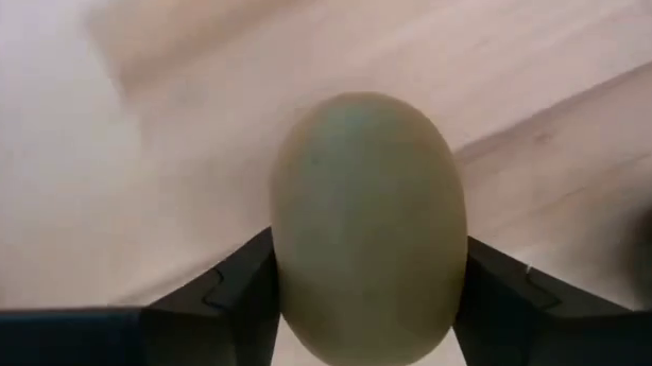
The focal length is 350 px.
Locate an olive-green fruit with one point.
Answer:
[366,223]

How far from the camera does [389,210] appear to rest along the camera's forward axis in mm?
73

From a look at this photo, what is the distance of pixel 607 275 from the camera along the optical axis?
134mm

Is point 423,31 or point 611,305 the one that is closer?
point 611,305

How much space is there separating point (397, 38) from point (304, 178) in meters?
0.07

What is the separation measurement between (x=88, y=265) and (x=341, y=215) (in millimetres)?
110

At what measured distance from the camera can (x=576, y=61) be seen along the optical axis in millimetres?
117

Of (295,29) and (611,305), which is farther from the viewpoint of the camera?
(295,29)

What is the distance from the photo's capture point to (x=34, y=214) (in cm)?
12.4

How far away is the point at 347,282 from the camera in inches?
2.94

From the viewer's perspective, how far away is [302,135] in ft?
0.27

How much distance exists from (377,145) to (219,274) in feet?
0.14

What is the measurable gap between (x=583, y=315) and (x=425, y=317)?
0.03 m

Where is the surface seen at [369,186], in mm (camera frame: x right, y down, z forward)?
(9, 1, 72)

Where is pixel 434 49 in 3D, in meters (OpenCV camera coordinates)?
(0.037, -0.045, 0.116)

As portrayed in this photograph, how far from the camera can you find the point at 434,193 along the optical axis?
0.07 m

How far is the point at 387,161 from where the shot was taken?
73mm

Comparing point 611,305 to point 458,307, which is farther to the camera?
point 458,307
